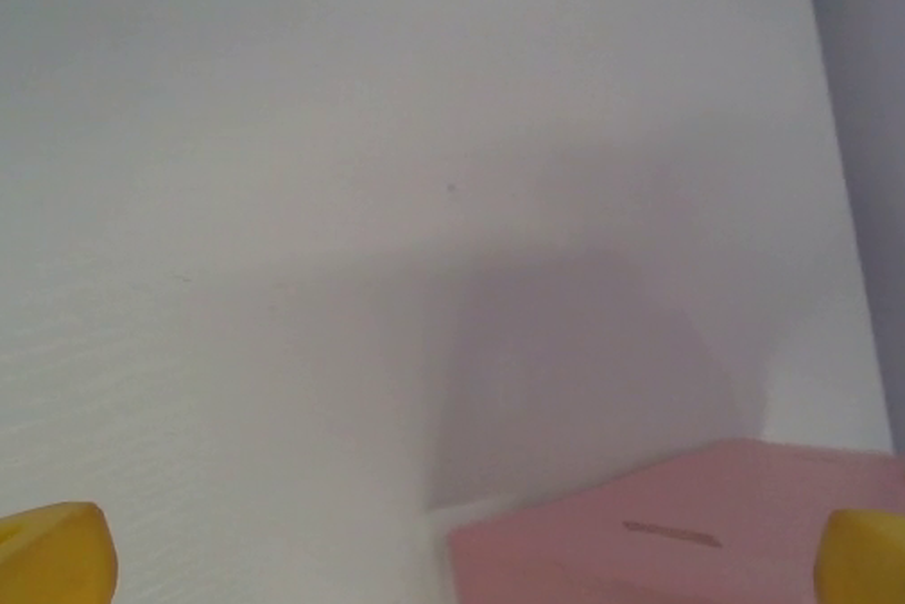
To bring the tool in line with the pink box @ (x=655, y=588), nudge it right.
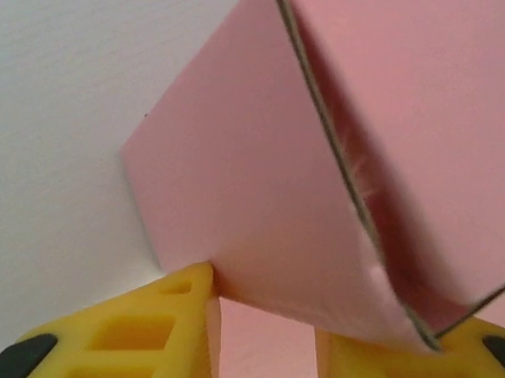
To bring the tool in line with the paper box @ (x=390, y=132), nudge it right.
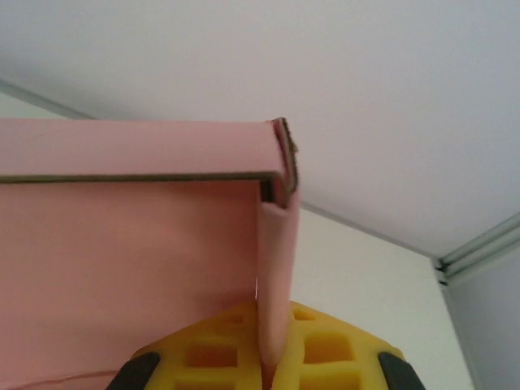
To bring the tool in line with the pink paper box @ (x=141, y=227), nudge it left.
